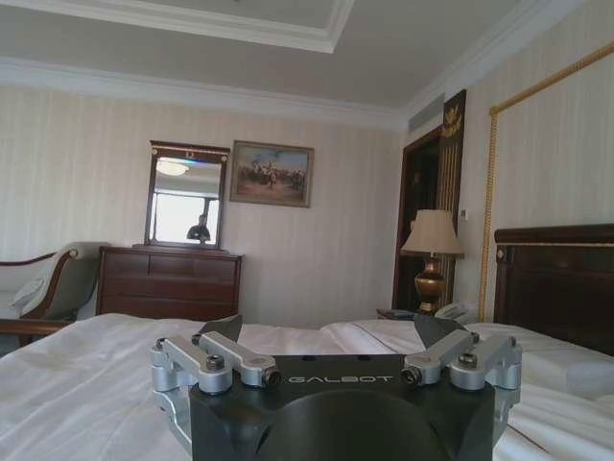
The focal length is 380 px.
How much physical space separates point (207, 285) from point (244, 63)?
188.6 centimetres

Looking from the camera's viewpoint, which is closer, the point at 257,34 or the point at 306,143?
the point at 257,34

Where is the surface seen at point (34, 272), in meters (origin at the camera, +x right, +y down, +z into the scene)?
(-2.427, 0.322, 3.308)

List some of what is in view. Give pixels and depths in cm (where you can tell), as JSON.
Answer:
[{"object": "mirror", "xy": [187, 197]}, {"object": "framed painting", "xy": [271, 175], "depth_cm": 374.4}, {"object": "bedside lamp", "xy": [431, 254], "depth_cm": 257.3}, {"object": "dark dresser", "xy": [168, 284], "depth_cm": 314.3}]

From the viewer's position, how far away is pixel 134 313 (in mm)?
3095

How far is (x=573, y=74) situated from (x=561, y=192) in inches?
22.68

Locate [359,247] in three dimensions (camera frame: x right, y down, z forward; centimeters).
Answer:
(51.5, 11.8, 387.7)

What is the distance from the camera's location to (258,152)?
12.228 feet

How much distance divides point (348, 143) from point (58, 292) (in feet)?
9.420

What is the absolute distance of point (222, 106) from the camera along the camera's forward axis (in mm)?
3688

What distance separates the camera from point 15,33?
2.906 meters

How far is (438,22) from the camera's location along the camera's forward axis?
7.918ft

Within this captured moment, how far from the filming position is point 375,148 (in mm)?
3916

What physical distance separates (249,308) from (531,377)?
2.746 m

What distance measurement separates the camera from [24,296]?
282.0 cm

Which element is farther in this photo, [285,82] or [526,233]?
[285,82]

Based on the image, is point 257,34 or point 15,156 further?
point 15,156

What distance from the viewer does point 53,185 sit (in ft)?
11.308
